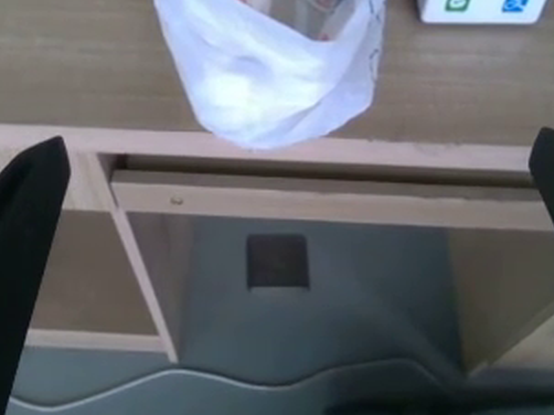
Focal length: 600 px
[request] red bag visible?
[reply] No.
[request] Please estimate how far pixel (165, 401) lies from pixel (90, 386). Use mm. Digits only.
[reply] 127
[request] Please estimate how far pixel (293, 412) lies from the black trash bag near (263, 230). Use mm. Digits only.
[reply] No black trash bag in this image.
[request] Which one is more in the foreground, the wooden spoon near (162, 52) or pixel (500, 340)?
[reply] Not in frame.
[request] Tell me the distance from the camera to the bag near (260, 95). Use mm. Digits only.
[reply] 347
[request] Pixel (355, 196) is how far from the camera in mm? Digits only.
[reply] 514
